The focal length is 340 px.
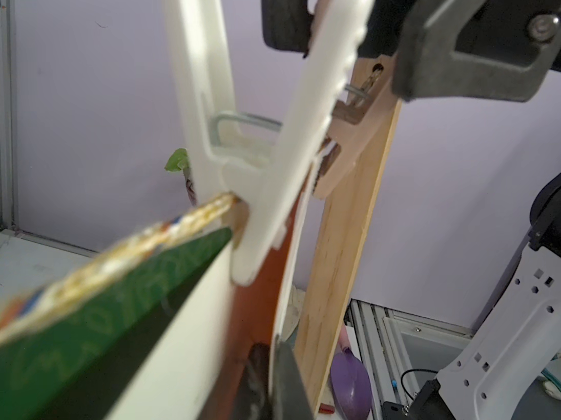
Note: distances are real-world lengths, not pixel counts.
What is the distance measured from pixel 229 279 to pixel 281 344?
0.078ft

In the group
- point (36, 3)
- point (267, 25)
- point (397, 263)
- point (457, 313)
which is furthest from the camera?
point (457, 313)

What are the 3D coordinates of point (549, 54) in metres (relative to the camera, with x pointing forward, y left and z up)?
(0.100, -0.081, 0.044)

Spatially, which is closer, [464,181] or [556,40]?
[556,40]

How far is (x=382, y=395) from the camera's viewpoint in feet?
1.931

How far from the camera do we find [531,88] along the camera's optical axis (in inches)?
4.14

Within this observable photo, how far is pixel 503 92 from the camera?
0.329 feet

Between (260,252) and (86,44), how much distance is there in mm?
630

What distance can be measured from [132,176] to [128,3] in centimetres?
28.7

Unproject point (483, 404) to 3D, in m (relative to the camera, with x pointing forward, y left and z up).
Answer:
(0.370, -0.201, -0.179)

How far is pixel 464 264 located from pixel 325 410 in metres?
0.396

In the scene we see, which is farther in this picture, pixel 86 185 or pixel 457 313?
pixel 457 313

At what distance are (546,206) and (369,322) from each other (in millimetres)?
452

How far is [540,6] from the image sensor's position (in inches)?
3.70

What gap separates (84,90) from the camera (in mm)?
585

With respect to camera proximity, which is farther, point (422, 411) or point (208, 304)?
point (422, 411)

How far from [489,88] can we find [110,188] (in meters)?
0.692

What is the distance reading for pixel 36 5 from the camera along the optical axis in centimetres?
52.5

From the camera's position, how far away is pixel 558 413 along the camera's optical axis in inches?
26.13

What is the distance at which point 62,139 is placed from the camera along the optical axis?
2.053ft

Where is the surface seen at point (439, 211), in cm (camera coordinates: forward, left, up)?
(66.9, -30.3, 0.0)

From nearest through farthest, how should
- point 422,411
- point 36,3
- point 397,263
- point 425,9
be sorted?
point 425,9 < point 422,411 < point 36,3 < point 397,263

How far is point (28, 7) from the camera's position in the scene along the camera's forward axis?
0.527 meters
